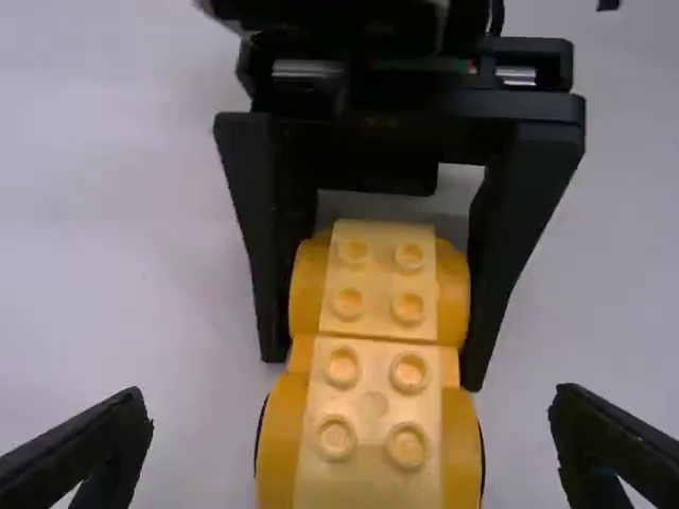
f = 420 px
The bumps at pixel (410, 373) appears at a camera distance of 10.8 cm.
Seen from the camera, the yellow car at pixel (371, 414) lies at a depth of 10.2 cm.
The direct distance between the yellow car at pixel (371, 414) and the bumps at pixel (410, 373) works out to 1.5 cm.
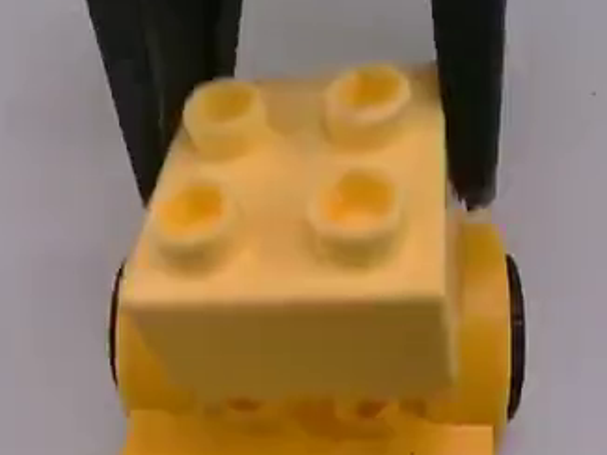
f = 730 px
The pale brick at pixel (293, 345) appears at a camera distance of 8.3 cm.
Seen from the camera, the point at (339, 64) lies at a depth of 18.8 cm.
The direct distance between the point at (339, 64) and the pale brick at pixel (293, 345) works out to 11.9 cm.
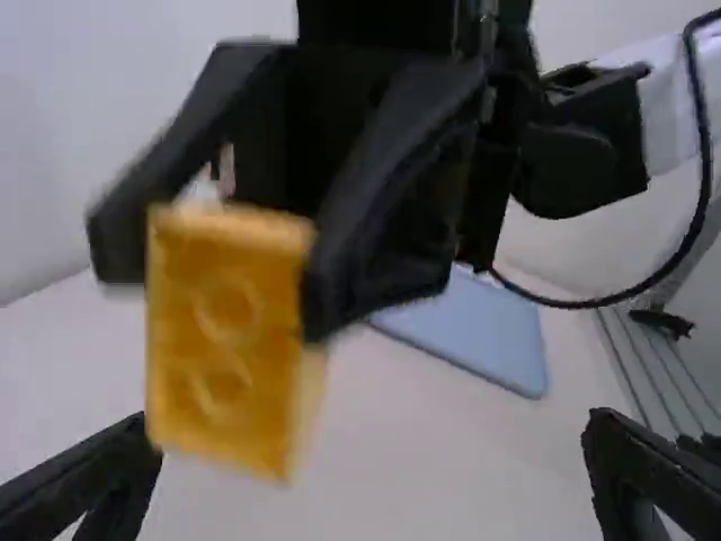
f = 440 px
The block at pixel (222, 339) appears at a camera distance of 7.3 cm.
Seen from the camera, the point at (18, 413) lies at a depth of 32.1 cm.
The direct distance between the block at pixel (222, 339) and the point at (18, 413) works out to 35.3 cm.
